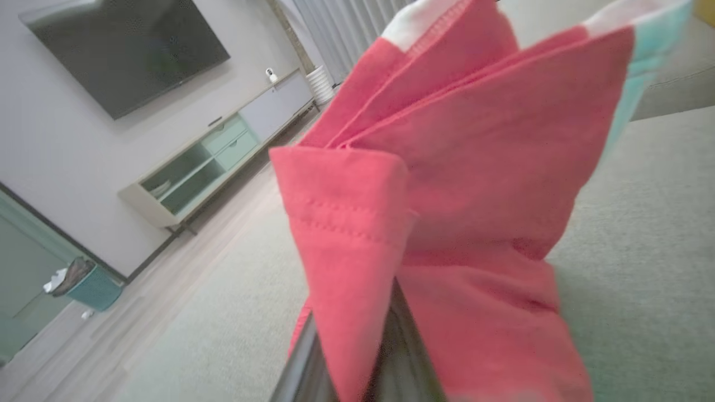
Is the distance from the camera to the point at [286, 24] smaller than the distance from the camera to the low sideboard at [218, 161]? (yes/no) No
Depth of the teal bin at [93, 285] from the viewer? Roughly 1.68 m.
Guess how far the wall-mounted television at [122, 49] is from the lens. Close to 1.89 m.
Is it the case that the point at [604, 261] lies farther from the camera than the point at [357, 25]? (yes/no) No
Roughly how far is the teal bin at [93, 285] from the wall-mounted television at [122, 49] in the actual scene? Estimated: 1.65 m.
